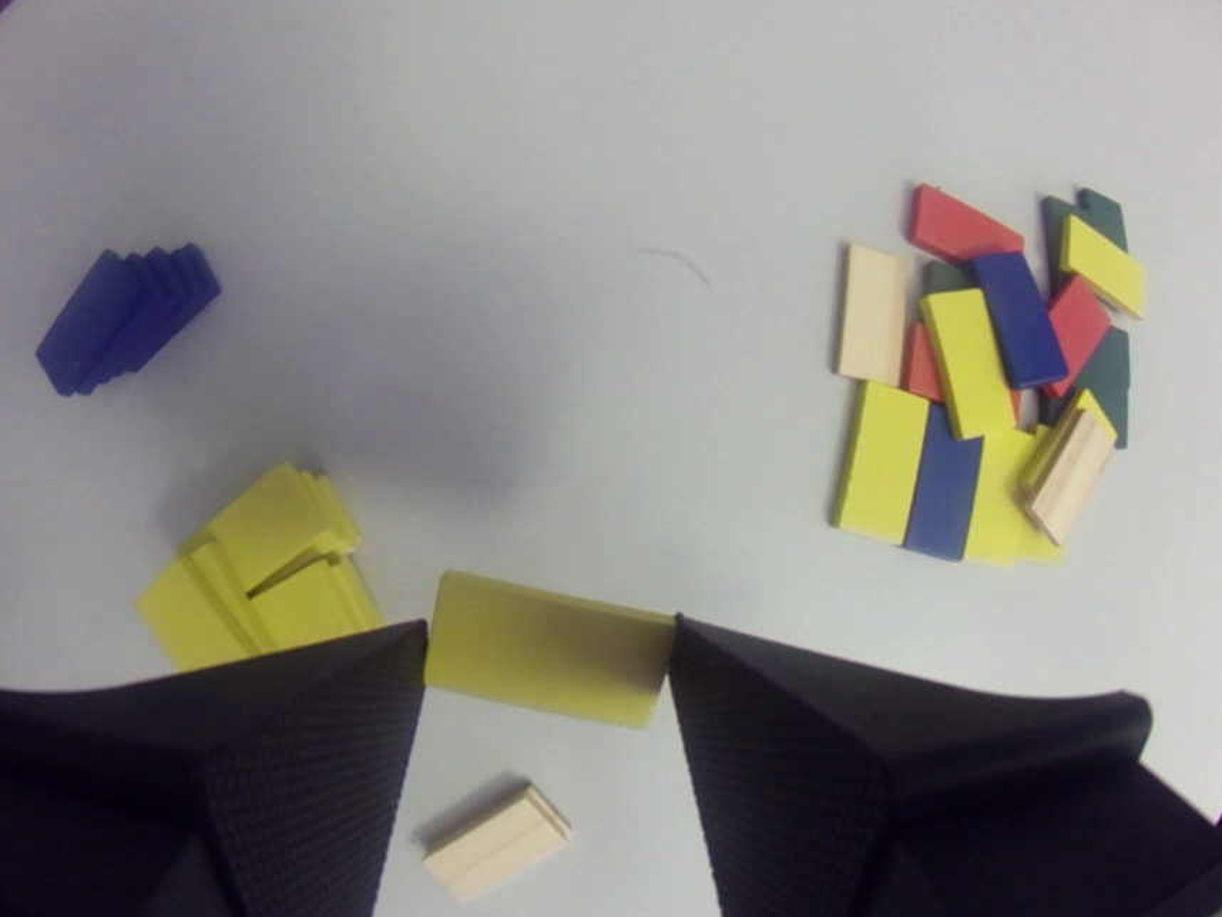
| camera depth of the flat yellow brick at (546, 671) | 5 in |
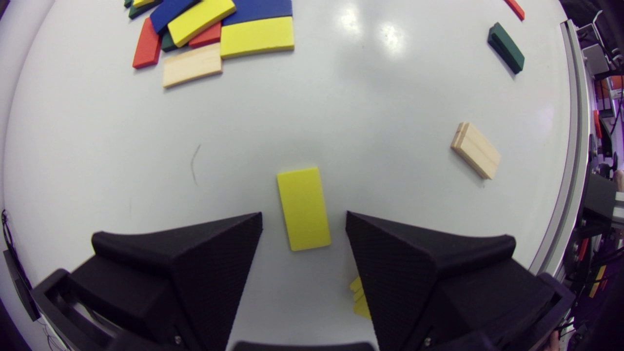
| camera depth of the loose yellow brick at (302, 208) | 4 in |
